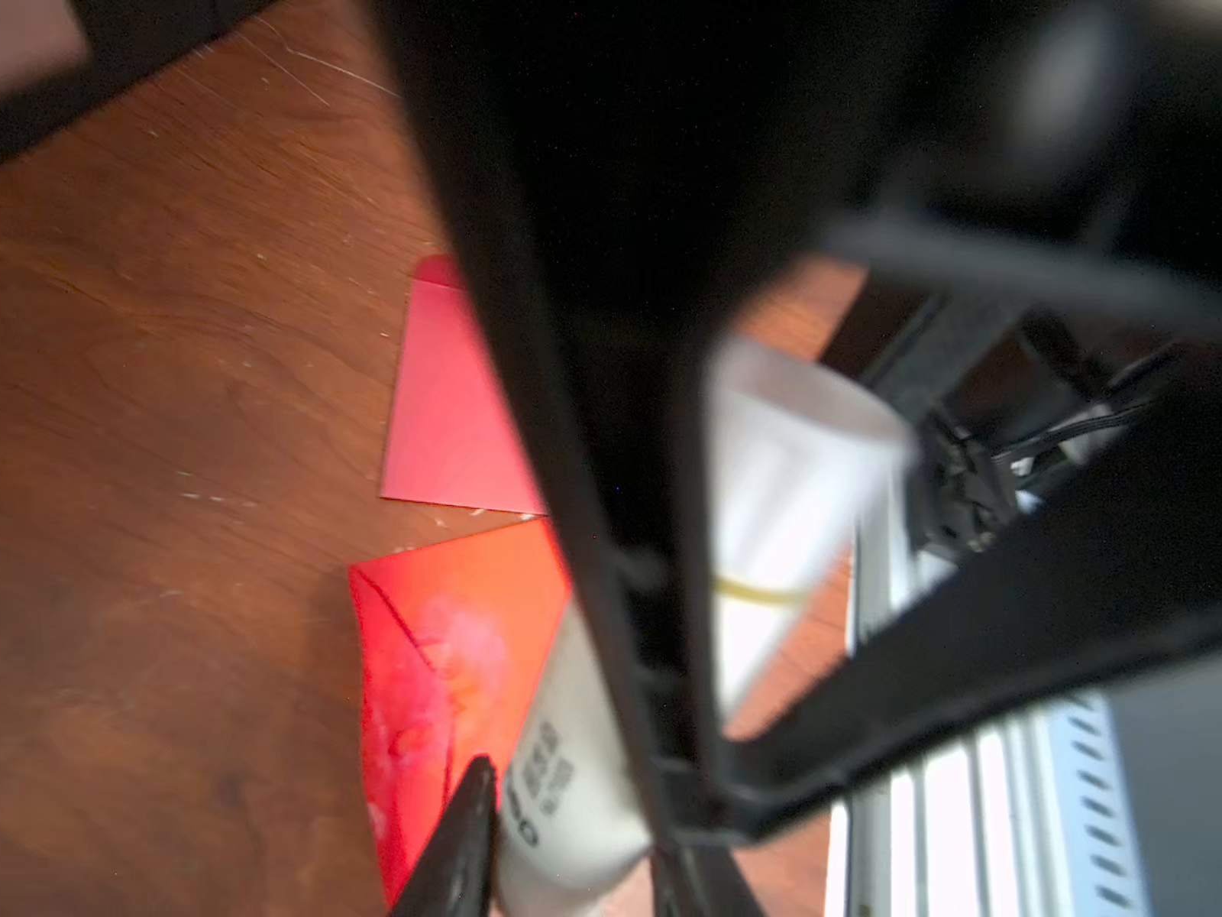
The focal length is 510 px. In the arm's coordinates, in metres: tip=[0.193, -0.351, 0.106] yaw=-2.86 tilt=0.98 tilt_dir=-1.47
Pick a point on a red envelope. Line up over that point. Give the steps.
Red envelope: at (462, 603)
Going straight down, the gripper lands at: (506, 764)
Error right in the picture ~ -0.020 m
Error up in the picture ~ 0.050 m
Picture right, in the arm's axes = (cos(yaw), sin(yaw)) = (cos(-2.86), sin(-2.86)) = (-0.961, -0.278)
Picture up, in the arm's axes = (-sin(yaw), cos(yaw)) = (0.278, -0.961)
Move = error right * picture right + error up * picture up = -0.020 * (-0.961, -0.278) + 0.050 * (0.278, -0.961) = (0.033, -0.042) m
Goal = tip + move = (0.193, -0.351) + (0.033, -0.042) = (0.226, -0.393) m
Length of the move = sqrt(0.033**2 + (-0.042)**2) = 0.053 m
Lined up before moving (within 0.02 m)? 0.053 >= 0.02, so no
